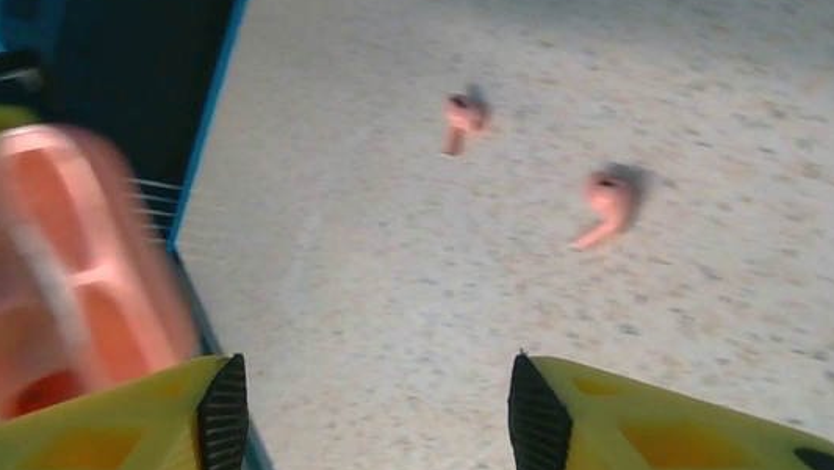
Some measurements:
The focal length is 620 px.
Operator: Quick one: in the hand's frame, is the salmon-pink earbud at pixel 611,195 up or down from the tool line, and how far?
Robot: You'd move 0.037 meters down.
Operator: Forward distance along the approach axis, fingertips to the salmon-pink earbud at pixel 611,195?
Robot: Close to 0.124 meters.
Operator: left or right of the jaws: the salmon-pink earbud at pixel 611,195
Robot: I'm going with right.
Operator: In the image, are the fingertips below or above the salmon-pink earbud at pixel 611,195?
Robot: The fingertips appear below the salmon-pink earbud at pixel 611,195 in the image.
